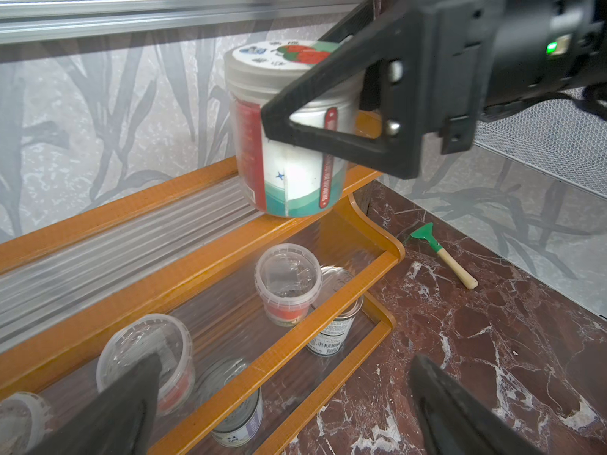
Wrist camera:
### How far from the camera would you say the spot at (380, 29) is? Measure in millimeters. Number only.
100

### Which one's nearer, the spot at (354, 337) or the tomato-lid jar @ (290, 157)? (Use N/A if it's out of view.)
tomato-lid jar @ (290, 157)

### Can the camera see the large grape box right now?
Nope

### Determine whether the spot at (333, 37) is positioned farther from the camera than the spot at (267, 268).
Nope

